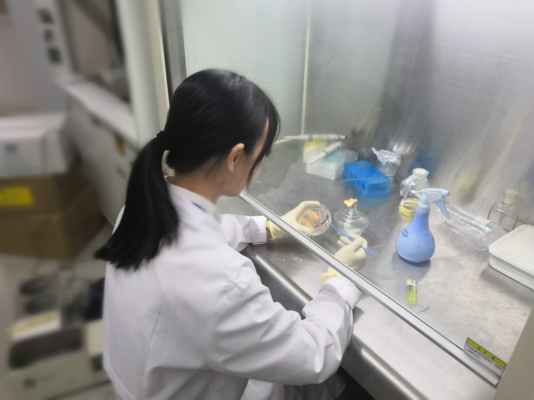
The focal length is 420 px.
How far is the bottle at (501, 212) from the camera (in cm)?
130.2
